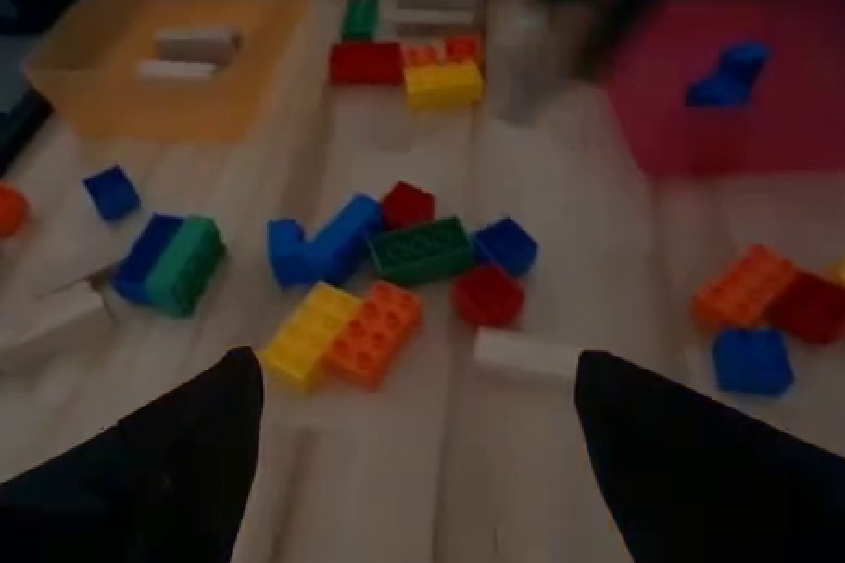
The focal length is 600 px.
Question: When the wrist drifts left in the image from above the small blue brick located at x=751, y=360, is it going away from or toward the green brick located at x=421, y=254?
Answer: toward

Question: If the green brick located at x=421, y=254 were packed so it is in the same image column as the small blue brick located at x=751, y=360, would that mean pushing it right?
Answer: yes

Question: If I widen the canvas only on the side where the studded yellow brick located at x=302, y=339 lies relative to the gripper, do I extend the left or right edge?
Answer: left

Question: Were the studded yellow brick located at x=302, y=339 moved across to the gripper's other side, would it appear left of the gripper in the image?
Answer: no

